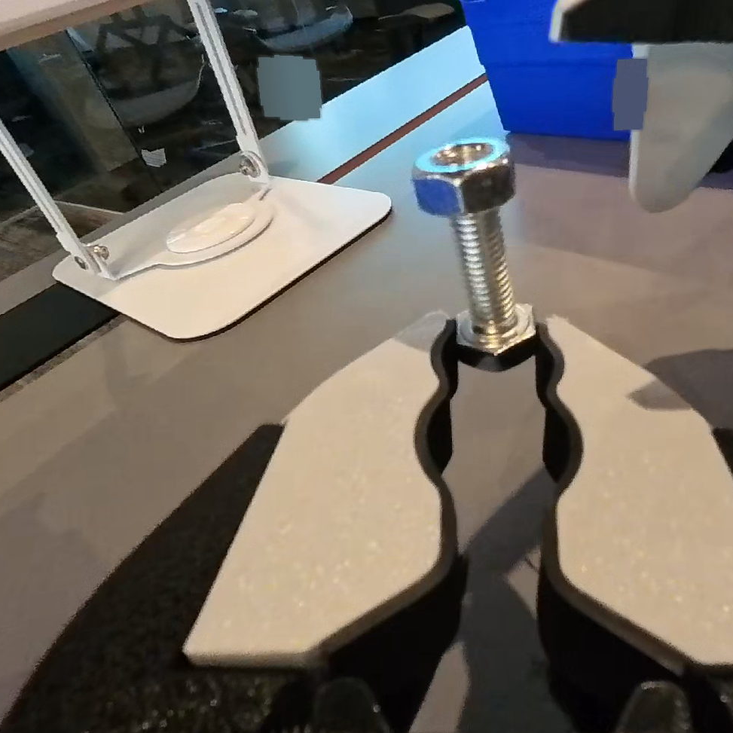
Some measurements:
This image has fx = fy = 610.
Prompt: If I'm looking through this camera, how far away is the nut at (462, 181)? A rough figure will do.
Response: About 0.10 m.

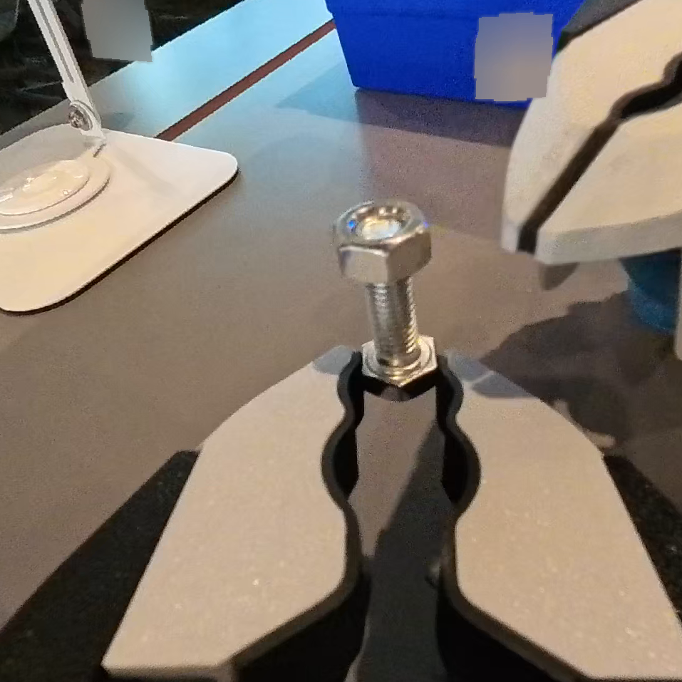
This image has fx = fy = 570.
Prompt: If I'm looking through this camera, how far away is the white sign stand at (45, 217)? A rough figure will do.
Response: About 0.38 m.

